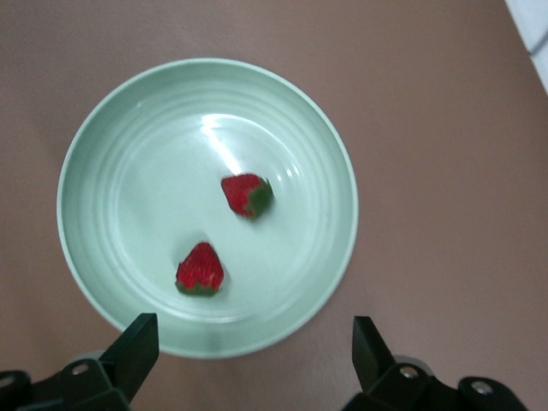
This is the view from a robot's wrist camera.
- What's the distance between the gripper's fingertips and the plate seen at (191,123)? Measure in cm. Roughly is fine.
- 15 cm
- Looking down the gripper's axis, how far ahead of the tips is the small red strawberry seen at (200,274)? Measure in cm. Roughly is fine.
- 5 cm
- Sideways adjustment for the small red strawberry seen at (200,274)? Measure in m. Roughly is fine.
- 0.04 m left
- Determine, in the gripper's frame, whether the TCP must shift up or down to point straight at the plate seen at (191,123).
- up
